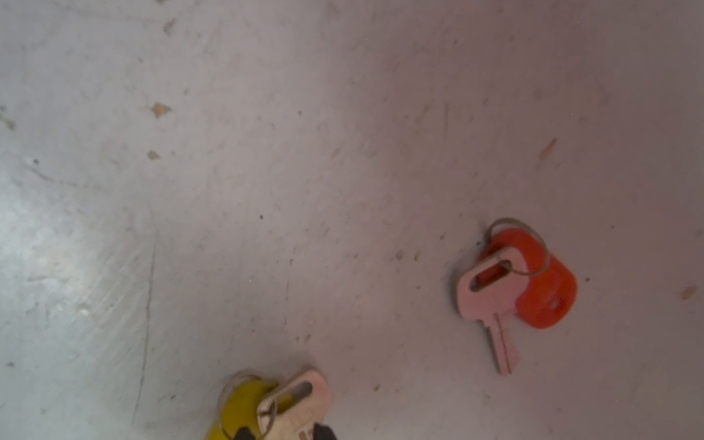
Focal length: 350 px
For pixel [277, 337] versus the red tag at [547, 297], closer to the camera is pixel [277, 337].
